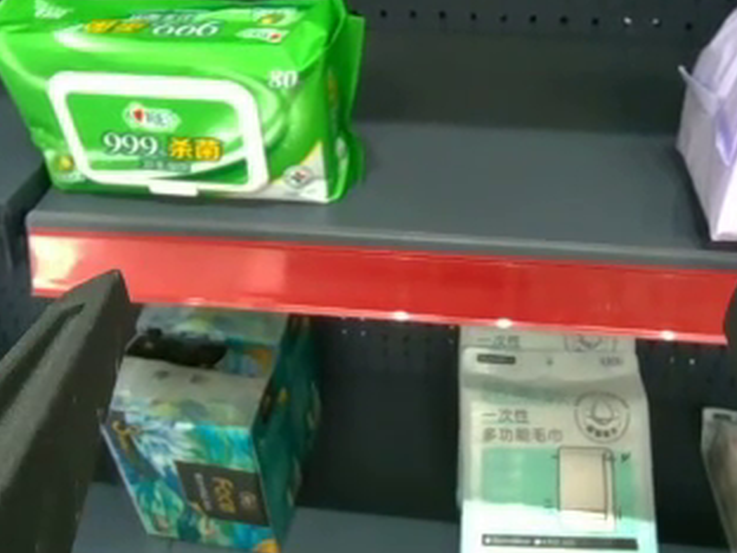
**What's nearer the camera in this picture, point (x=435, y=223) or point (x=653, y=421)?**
point (x=435, y=223)

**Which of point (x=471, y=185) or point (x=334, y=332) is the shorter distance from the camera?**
point (x=471, y=185)

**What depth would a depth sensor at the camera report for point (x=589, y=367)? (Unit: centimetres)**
about 73.2 cm

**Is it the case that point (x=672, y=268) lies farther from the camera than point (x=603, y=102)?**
nope

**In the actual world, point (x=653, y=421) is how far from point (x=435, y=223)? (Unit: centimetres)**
about 48.7 cm

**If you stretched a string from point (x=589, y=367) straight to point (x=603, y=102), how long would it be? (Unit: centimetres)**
about 27.5 cm

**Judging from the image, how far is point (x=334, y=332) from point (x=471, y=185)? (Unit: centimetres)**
about 38.6 cm

